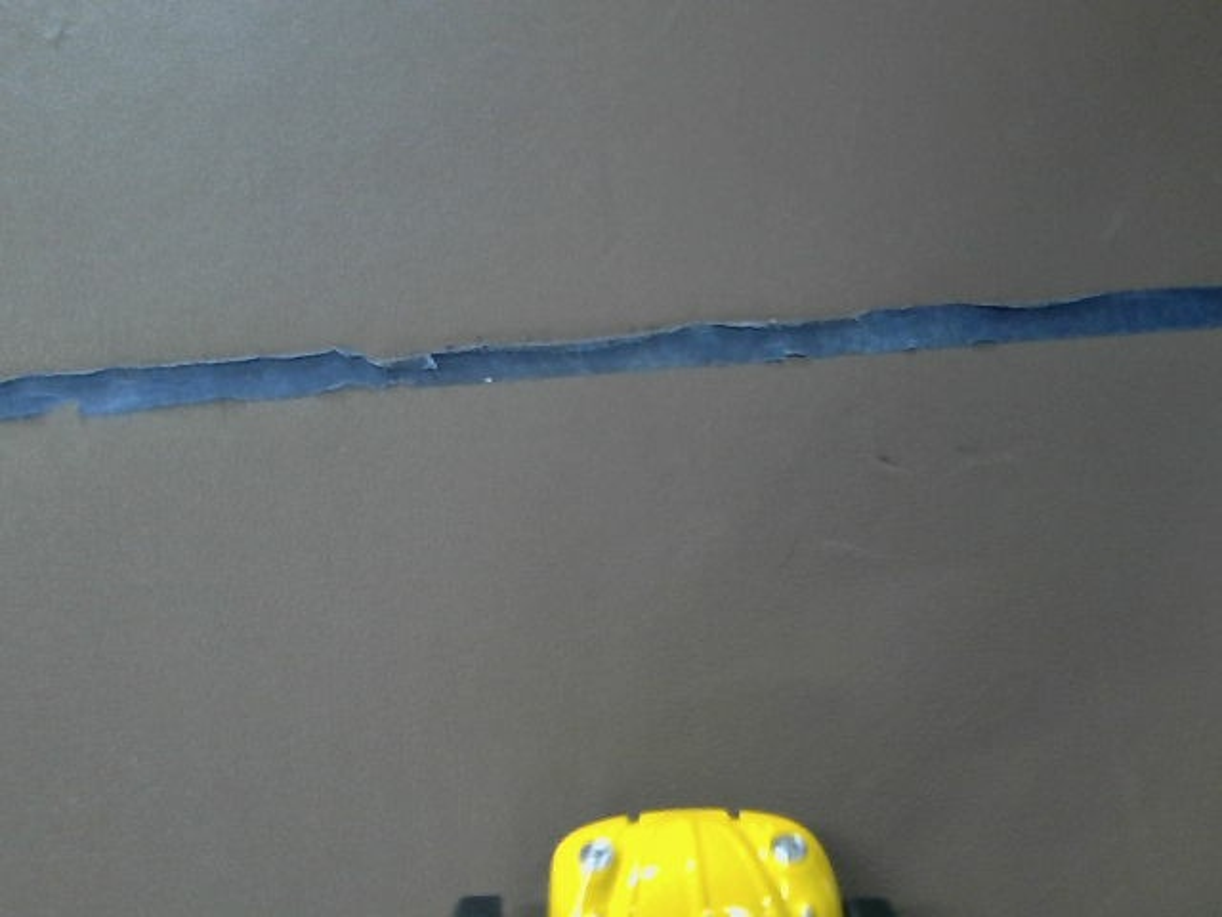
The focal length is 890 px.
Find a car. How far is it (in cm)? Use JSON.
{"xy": [669, 860], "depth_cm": 13.9}
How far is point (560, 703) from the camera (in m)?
0.166
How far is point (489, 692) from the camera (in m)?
0.165
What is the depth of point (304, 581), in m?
0.167
